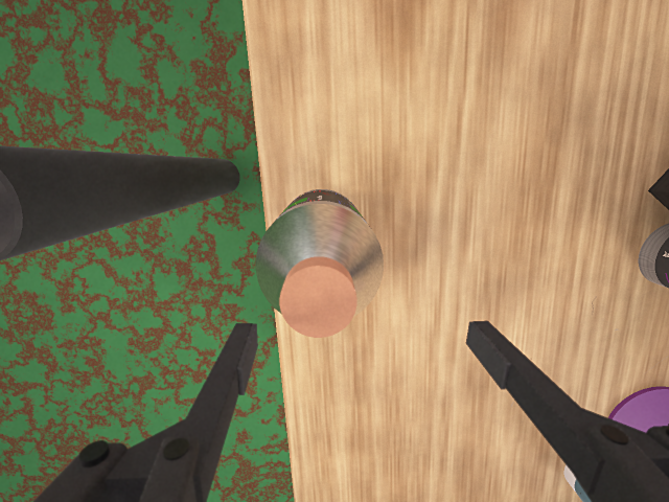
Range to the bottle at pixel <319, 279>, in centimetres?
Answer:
Roughly 12.7 cm
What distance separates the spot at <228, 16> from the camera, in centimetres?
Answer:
Roughly 78.3 cm
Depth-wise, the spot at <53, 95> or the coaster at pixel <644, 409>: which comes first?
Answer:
The coaster at pixel <644, 409>
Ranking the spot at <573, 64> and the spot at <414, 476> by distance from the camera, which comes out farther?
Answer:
The spot at <414, 476>
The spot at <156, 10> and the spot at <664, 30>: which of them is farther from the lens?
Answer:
The spot at <156, 10>
